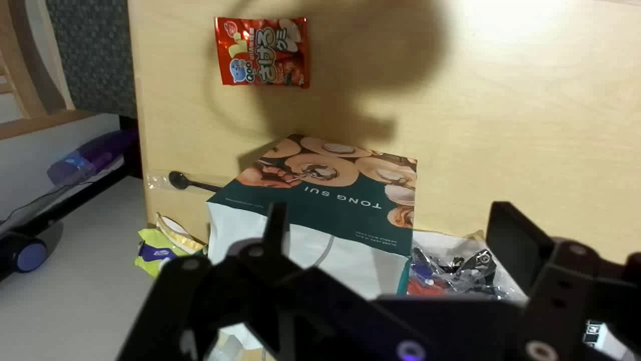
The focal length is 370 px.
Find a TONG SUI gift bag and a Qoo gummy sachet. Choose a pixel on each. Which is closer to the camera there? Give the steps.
TONG SUI gift bag: pixel (310, 210), depth: about 39.1 cm
Qoo gummy sachet: pixel (264, 52), depth: about 54.9 cm
Depths: 39.1 < 54.9
Closer to the camera: TONG SUI gift bag
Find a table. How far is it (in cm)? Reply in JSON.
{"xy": [501, 131], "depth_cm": 53.2}
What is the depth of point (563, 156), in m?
0.524
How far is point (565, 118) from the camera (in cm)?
50.3
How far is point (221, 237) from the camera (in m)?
0.395
